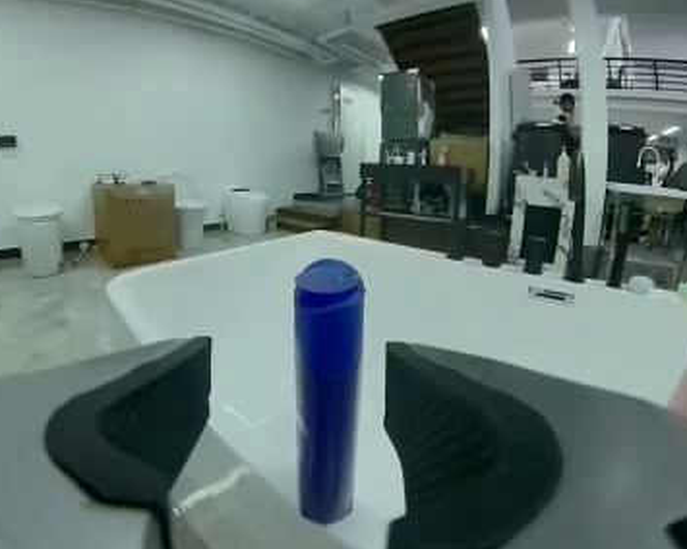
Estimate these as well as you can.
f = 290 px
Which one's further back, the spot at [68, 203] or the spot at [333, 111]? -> the spot at [333, 111]
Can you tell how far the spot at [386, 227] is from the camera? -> roughly 3.3m
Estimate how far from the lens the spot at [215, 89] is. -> roughly 2.8m
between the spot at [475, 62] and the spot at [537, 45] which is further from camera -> the spot at [537, 45]
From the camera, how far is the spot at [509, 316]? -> roughly 0.7m
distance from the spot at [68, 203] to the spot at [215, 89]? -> roughly 2.1m
